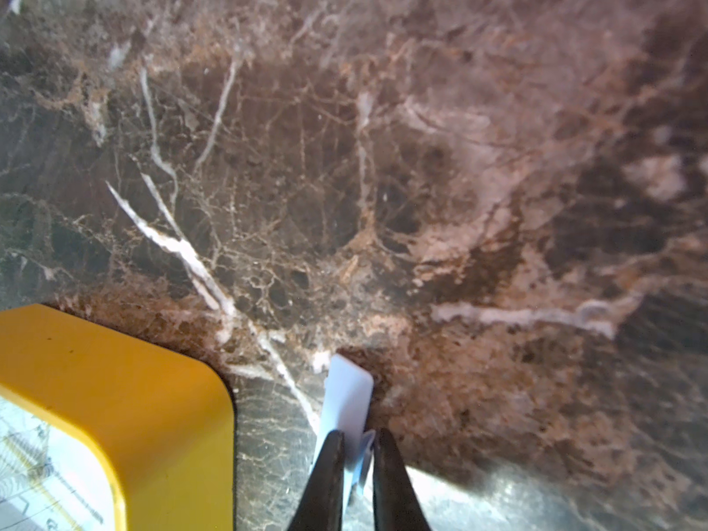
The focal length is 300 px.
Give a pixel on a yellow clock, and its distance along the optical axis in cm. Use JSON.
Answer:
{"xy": [95, 390], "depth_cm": 9.9}

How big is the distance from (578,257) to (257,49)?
105 mm

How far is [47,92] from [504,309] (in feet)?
0.657

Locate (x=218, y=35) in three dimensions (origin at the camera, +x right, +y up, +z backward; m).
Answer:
(-0.044, 0.069, -0.098)

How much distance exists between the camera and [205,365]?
117mm

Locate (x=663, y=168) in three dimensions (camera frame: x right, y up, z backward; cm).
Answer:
(6.6, 1.9, -6.3)

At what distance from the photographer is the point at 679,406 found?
6.7 centimetres

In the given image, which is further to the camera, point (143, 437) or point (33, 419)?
point (33, 419)

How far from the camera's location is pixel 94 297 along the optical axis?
0.463 ft

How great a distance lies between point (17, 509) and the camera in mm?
137

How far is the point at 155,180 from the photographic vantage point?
0.116m

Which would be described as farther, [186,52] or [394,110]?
[186,52]

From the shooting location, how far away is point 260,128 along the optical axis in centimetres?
9.7

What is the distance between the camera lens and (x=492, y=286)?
0.256 feet

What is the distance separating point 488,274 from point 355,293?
0.038 meters

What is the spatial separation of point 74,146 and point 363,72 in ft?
0.439

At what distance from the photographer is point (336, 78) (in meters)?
0.086

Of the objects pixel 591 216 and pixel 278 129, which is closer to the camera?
pixel 591 216

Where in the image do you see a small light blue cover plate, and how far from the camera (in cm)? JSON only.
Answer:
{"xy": [348, 400], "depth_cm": 9.5}
